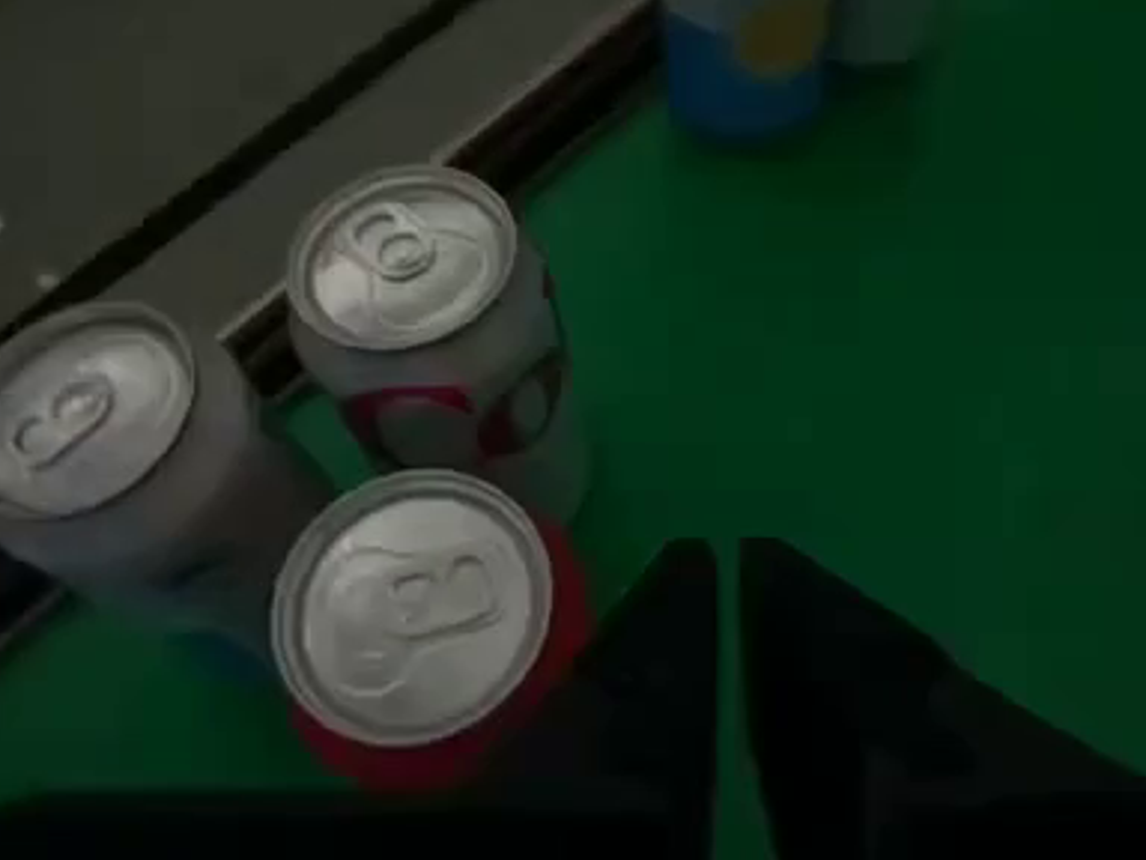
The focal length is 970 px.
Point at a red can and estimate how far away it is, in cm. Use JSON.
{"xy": [410, 616], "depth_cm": 18.4}
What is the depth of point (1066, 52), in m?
0.409
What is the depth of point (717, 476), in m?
0.324
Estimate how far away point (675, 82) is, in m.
0.381
